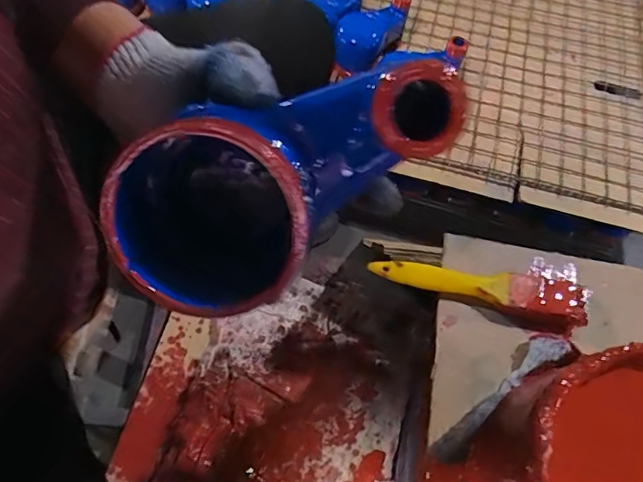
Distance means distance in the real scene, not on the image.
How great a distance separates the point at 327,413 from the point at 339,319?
0.421ft

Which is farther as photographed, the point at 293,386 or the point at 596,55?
the point at 596,55

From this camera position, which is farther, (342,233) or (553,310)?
(342,233)

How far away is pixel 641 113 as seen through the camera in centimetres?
81.6

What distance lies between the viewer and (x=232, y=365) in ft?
2.039

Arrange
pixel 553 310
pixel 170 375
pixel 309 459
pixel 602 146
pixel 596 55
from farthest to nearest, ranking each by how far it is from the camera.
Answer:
pixel 596 55
pixel 602 146
pixel 170 375
pixel 309 459
pixel 553 310

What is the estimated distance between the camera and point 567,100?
2.703ft

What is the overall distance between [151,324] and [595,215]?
69.5 cm

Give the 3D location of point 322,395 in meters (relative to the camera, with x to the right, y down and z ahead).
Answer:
(0.002, 0.201, 0.608)

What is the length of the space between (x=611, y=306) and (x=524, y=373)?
4.48 inches

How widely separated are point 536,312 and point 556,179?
43.7 centimetres

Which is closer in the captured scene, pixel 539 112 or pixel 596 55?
pixel 539 112

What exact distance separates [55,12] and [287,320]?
467mm

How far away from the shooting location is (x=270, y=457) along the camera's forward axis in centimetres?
57.1

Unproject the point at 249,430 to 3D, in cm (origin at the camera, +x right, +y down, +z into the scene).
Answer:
(-9.0, 23.6, 58.5)

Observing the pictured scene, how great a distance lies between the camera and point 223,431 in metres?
0.583

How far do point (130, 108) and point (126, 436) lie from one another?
49.2 cm

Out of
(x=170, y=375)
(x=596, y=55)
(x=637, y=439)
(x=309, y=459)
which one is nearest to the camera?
(x=637, y=439)

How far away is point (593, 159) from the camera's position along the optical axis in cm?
76.8

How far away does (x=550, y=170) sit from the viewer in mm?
753

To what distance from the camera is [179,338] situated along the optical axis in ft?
2.180

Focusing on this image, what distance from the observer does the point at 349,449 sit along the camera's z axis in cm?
57.7

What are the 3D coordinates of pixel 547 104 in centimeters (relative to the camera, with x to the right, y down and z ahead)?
(39.4, -23.8, 81.8)
